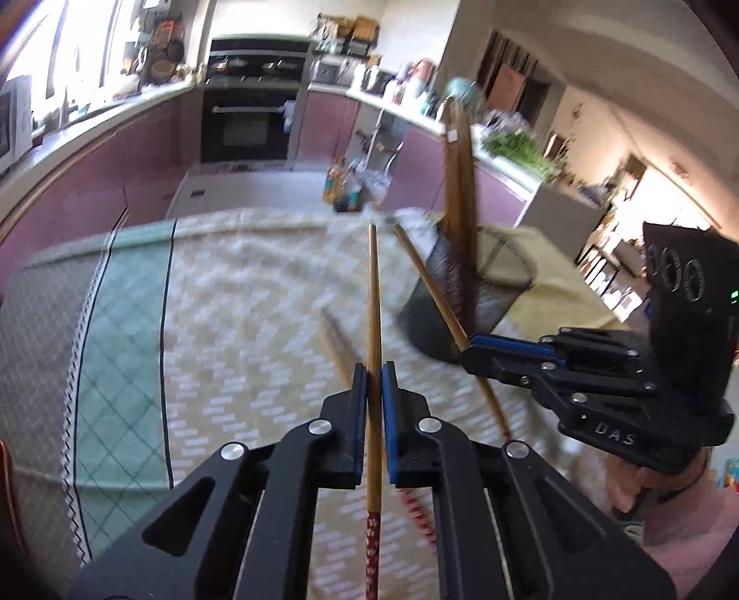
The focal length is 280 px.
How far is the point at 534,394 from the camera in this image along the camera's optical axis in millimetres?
117

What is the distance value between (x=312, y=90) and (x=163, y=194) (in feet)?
4.532

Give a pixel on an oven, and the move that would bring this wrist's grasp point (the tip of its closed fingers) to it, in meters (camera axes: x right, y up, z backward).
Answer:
(252,116), offset (-0.935, 1.456, -1.612)

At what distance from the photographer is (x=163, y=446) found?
0.406ft

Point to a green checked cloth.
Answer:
(125,333)

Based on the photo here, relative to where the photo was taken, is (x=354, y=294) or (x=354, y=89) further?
(x=354, y=89)

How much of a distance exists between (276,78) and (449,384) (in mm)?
2515

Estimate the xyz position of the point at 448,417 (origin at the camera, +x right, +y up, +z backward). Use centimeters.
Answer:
(5.8, -9.0, -19.7)

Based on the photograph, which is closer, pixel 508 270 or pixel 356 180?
pixel 508 270

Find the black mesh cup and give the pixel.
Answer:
[462,305]

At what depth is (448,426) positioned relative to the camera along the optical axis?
7.8 cm

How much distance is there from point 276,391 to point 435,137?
122.8 cm

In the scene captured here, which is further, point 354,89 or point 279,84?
point 354,89

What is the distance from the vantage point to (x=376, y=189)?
164.4 centimetres

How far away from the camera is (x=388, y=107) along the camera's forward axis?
4.500 feet

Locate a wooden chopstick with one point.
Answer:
(373, 296)

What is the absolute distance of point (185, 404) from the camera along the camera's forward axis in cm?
15.0

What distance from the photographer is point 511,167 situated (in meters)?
0.751

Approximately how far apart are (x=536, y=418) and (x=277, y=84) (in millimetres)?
2412

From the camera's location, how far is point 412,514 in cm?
13.8

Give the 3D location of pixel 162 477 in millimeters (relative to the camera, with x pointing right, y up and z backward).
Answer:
(-126, -108, -110)
